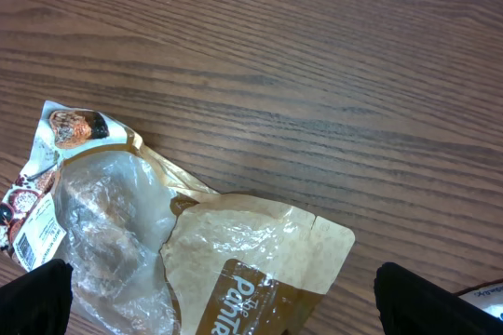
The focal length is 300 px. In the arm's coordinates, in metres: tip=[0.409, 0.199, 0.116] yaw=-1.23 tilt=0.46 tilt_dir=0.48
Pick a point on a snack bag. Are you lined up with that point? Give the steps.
Snack bag: pixel (197, 261)
Where the gripper would land: (241, 228)
Offset right in the image ≈ -0.028 m
Offset up in the image ≈ -0.021 m
Image right, in the arm's axes = (cos(yaw), sin(yaw)) = (cos(-1.23), sin(-1.23)) = (0.334, -0.942)
Image up, in the arm's axes = (-sin(yaw), cos(yaw)) = (0.942, 0.334)
Move = offset right * image right + offset up * image up = -0.028 * (0.334, -0.942) + (-0.021) * (0.942, 0.334) = (-0.029, 0.019) m
Target = tip + move = (0.409, 0.199) + (-0.029, 0.019) = (0.380, 0.218) m
Length of the move = sqrt((-0.029)^2 + 0.019^2) = 0.035 m
Lined up (within 0.02 m)? 0.035 >= 0.02, so no
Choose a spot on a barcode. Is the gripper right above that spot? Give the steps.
Barcode: pixel (25, 251)
Where the gripper would land: (241, 228)
Offset right in the image ≈ -0.145 m
Offset up in the image ≈ -0.020 m
Image right, in the arm's axes = (cos(yaw), sin(yaw)) = (cos(-1.23), sin(-1.23)) = (0.334, -0.942)
Image up, in the arm's axes = (-sin(yaw), cos(yaw)) = (0.942, 0.334)
Move = offset right * image right + offset up * image up = -0.145 * (0.334, -0.942) + (-0.020) * (0.942, 0.334) = (-0.067, 0.130) m
Target = tip + move = (0.409, 0.199) + (-0.067, 0.130) = (0.342, 0.329) m
Length of the move = sqrt((-0.067)^2 + 0.130^2) = 0.146 m
Lined up (within 0.02 m)? 0.146 >= 0.02, so no
